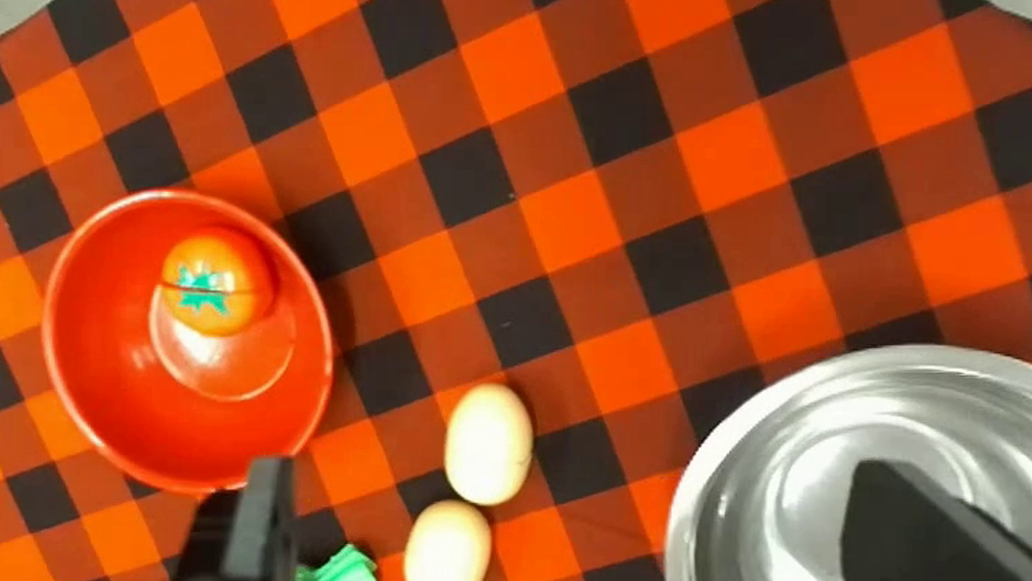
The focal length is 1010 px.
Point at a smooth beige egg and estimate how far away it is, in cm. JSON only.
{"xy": [451, 530], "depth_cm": 53.4}
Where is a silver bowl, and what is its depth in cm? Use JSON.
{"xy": [969, 414], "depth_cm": 43.6}
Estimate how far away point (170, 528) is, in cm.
61.8
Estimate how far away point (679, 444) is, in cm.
52.1
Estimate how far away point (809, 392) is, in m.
0.434
